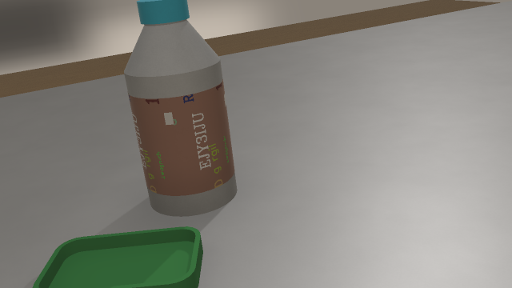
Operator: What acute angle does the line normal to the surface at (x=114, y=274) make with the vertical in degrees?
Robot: 0 degrees
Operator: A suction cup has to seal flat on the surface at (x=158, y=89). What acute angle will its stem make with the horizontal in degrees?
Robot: 0 degrees
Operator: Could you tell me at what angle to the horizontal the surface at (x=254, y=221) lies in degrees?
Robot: 0 degrees
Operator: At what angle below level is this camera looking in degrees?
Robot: 21 degrees
